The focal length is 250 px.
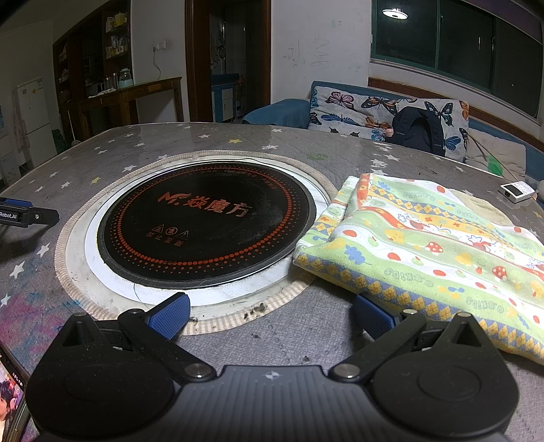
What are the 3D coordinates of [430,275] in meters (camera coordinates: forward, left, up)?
(0.114, -0.083, -0.023)

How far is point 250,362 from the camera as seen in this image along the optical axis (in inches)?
4.29

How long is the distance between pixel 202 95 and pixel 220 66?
1.353 meters

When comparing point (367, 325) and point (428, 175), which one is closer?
point (367, 325)

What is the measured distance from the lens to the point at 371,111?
50.60 inches

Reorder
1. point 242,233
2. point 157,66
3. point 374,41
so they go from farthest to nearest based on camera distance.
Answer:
point 157,66 → point 374,41 → point 242,233

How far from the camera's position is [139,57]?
174.0 centimetres

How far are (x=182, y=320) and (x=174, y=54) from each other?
2.403m

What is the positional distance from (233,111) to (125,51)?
155.2 centimetres

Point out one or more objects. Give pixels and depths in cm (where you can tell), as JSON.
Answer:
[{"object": "round black cooktop", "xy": [207, 217], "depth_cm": 20.3}, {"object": "black backpack", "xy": [418, 131], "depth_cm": 101.9}, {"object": "phone", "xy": [12, 404]}]

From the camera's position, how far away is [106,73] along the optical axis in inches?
75.41

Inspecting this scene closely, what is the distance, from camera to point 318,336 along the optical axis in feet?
0.395

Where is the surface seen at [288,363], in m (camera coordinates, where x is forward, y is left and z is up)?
(0.109, -0.006, -0.062)

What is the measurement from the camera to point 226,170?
27.9cm

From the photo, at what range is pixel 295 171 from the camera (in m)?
0.275

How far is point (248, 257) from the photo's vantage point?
0.164 meters

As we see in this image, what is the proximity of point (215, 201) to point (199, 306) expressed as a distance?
4.52 inches

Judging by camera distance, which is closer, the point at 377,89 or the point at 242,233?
the point at 242,233
